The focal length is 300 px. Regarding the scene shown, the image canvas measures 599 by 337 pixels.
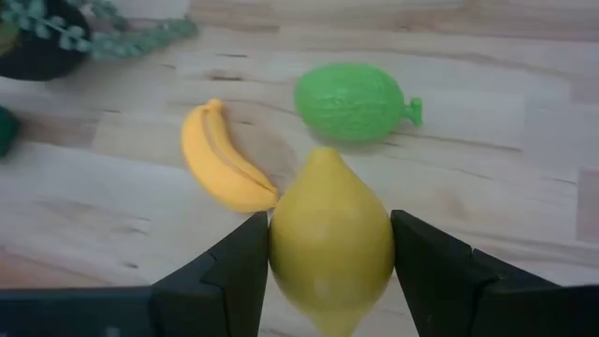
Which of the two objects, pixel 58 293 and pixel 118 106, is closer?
pixel 58 293

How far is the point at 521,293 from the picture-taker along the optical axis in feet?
0.162

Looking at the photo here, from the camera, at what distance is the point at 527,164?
0.192 m

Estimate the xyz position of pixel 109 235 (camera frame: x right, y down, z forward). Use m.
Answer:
(-0.155, 0.052, 0.243)

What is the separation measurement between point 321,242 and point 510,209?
162 millimetres

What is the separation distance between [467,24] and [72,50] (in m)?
0.322

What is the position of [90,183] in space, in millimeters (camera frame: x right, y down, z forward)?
(-180, 12, 257)

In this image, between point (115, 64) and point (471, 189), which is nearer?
point (471, 189)

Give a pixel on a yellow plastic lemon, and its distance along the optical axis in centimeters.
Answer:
[329, 238], 8.7 centimeters

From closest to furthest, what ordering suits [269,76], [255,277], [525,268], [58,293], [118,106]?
[58,293], [255,277], [525,268], [269,76], [118,106]

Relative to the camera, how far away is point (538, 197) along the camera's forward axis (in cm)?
18.8

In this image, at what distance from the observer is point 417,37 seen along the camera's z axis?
22.3 centimetres

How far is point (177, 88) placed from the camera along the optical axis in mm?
257

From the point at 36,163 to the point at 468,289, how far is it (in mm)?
347

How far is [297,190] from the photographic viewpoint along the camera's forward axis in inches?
3.97

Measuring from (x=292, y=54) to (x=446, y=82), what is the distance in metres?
0.117

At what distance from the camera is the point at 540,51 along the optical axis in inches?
8.03

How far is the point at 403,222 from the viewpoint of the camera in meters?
0.093
